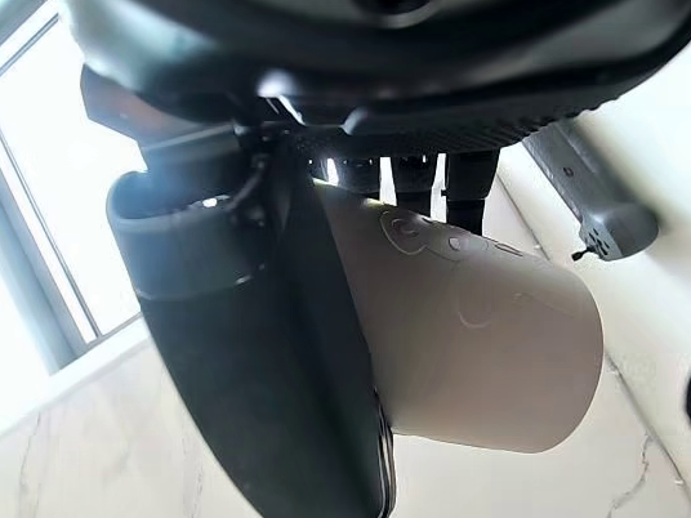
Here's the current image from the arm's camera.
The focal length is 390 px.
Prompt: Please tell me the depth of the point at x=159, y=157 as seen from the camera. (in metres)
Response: Close to 0.059m.

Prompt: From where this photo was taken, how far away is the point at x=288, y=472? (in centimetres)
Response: Around 7.7cm.

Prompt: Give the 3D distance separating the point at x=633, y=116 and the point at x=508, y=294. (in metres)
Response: Best guess: 0.226m.

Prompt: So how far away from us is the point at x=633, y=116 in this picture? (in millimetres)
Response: 244mm, roughly.

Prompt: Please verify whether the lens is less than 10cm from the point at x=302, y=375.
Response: yes

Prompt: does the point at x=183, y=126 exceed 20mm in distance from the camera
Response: yes

